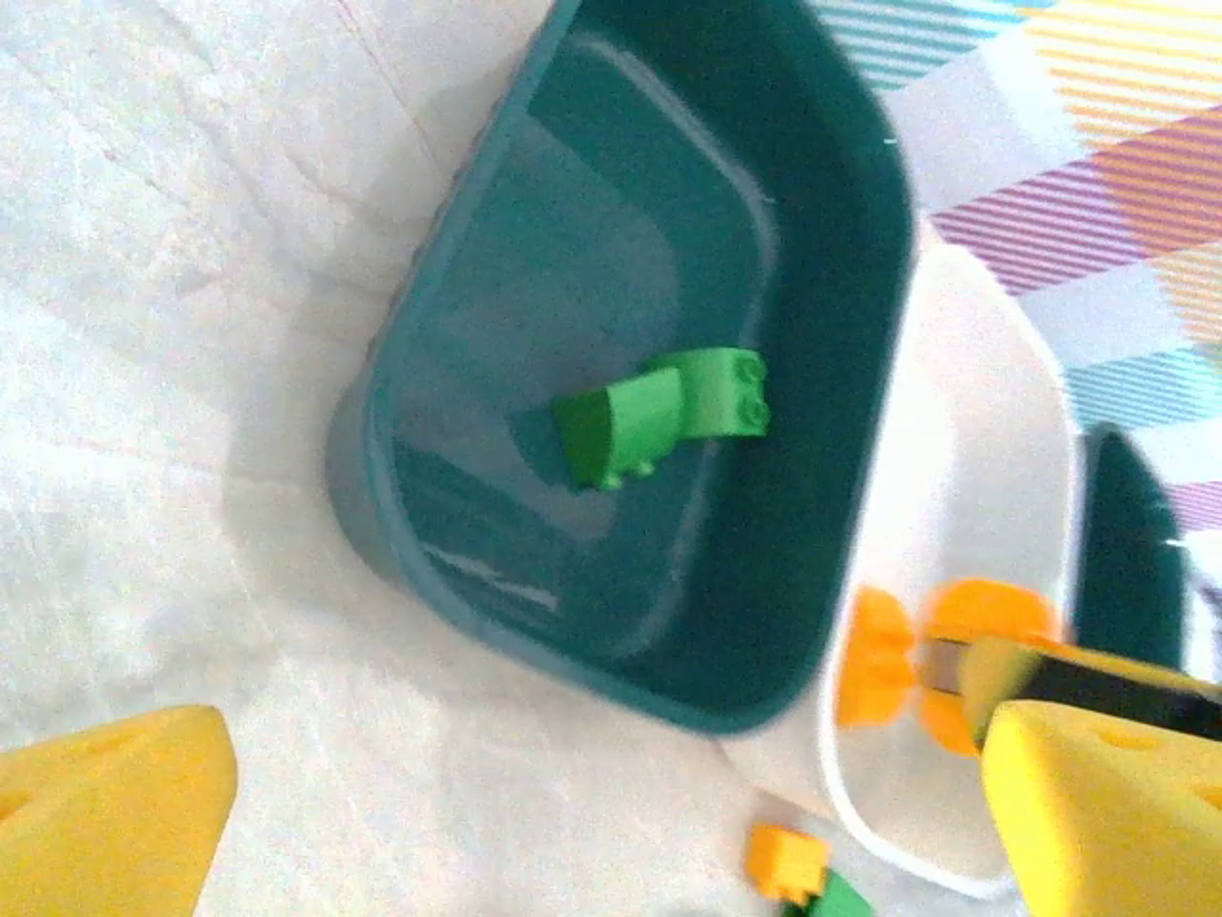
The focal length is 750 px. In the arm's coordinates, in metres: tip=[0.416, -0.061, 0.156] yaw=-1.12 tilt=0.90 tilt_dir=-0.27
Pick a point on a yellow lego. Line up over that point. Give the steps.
Yellow lego: at (787, 860)
Where the gripper would land: (269, 665)
Offset right in the picture ≈ 0.190 m
Offset up in the picture ≈ -0.084 m
Picture right, in the arm's axes = (cos(yaw), sin(yaw)) = (cos(-1.12), sin(-1.12)) = (0.436, -0.900)
Picture up, in the arm's axes = (-sin(yaw), cos(yaw)) = (0.900, 0.436)
Move = offset right × picture right + offset up × picture up = 0.190 × (0.436, -0.900) + (-0.084) × (0.900, 0.436) = (0.007, -0.208) m
New position = tip + move = (0.416, -0.061) + (0.007, -0.208) = (0.423, -0.269) m
Distance to move = √(0.007² + (-0.208)²) = 0.208 m
Lined up to begin with (within 0.02 m)? 0.208 ≥ 0.02, so no
